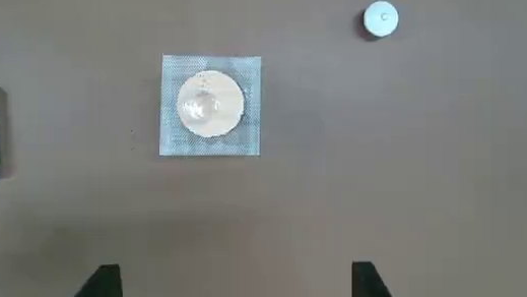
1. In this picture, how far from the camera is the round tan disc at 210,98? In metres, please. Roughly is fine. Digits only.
0.49
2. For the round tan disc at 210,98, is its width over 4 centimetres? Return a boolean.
true
